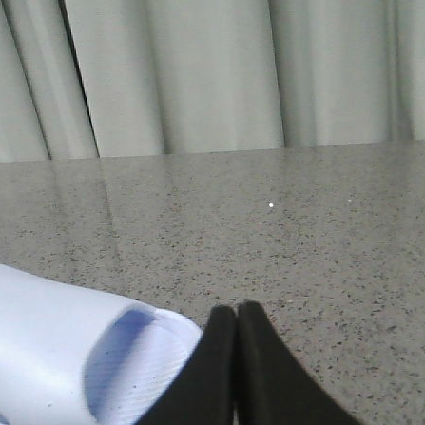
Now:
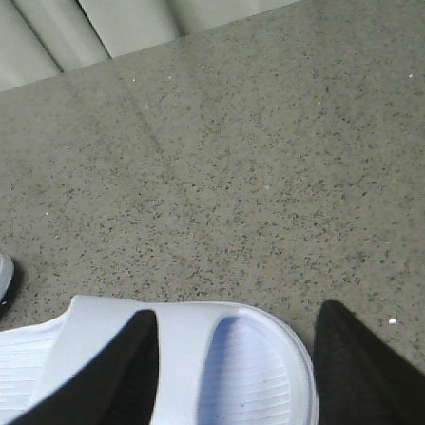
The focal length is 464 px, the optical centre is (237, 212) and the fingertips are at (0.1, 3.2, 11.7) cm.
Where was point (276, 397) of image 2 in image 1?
[171, 378]
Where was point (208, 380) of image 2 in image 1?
[106, 367]
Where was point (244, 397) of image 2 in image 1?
[139, 381]
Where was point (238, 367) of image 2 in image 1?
[140, 359]
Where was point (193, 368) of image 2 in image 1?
[88, 341]
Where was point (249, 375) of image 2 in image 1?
[150, 364]
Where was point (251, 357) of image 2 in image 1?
[156, 351]
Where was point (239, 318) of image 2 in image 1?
[154, 319]
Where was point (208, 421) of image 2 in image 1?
[95, 397]
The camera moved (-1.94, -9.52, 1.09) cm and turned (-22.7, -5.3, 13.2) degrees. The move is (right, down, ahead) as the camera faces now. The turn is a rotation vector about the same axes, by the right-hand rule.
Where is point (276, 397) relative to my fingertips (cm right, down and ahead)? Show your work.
Same point in image 1: (171, 378)
Lens distortion: small
Without the rotation = (171, 378) rotated by (22.7, 5.3, -13.2) degrees = (234, 194)
Parallax in y = 194 - 397 = -203 px
Pixels from centre = 194 - 212 = -18 px
Depth = (focal length × move down - pixels from centre × move ahead) / parallax = (464 × (-9.52) - (-18) × 1.09) / (-203) = (-4417.28 - (-19.62)) / (-203) = -4397.66 / (-203) = 21.7 cm
Right of the camera = (x - centre x) × depth / focal length = (276 - 237) × 21.7 / 464 = 1.8 cm
Down from the camera = (y - centre y) × depth / focal length = (397 - 212) × 21.7 / 464 = 8.7 cm
From the fingertips = (right, down, depth) - fingertips = (1.8, 8.7, 21.7) - (0.1, 3.2, 11.7) = (1.7, 5.5, 10.0) cm
Would the fingertips close on that exact spot? no
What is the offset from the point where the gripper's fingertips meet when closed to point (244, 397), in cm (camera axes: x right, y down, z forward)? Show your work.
Same point in image 1: (139, 381)
Lens distortion: small
Without the rotation = (139, 381) rotated by (22.7, 5.3, -13.2) degrees = (206, 202)
Parallax in y = 202 - 397 = -195 px
Pixels from centre = 202 - 212 = -10 px
Depth = (focal length × move down - pixels from centre × move ahead) / parallax = (464 × (-9.52) - (-10) × 1.09) / (-195) = (-4417.28 - (-10.9)) / (-195) = -4406.38 / (-195) = 22.6 cm
Right of the camera = (x - centre x) × depth / focal length = (244 - 237) × 22.6 / 464 = 0.3 cm
Down from the camera = (y - centre y) × depth / focal length = (397 - 212) × 22.6 / 464 = 9.0 cm
From the fingertips = (right, down, depth) - fingertips = (0.3, 9.0, 22.6) - (0.1, 3.2, 11.7) = (0.2, 5.8, 10.9) cm
Would the fingertips close on that exact spot? no
